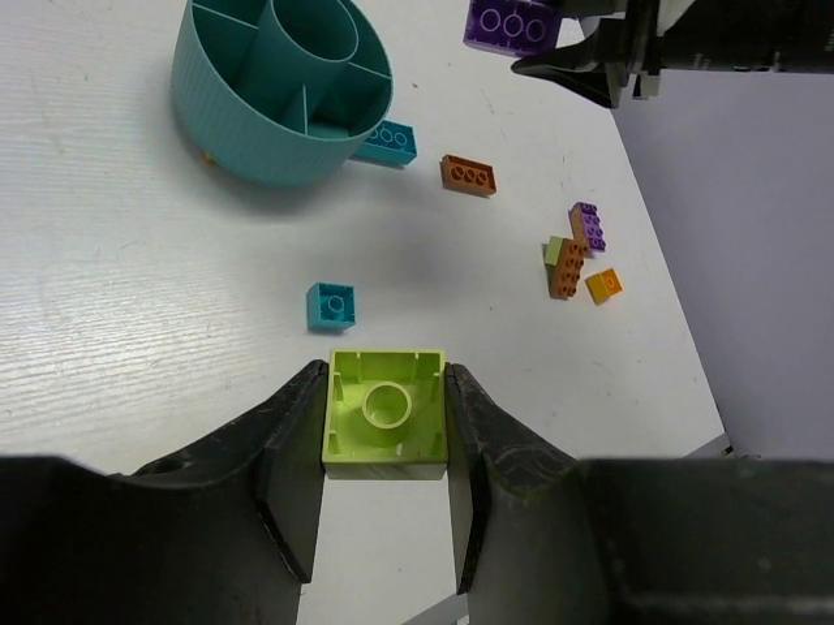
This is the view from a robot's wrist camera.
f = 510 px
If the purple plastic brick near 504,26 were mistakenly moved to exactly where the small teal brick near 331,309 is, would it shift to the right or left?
left

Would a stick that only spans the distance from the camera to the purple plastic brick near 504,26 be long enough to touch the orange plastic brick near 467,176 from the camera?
no

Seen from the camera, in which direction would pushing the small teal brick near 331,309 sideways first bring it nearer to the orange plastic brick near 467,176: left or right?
right

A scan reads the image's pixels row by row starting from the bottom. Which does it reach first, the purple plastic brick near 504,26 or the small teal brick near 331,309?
the small teal brick

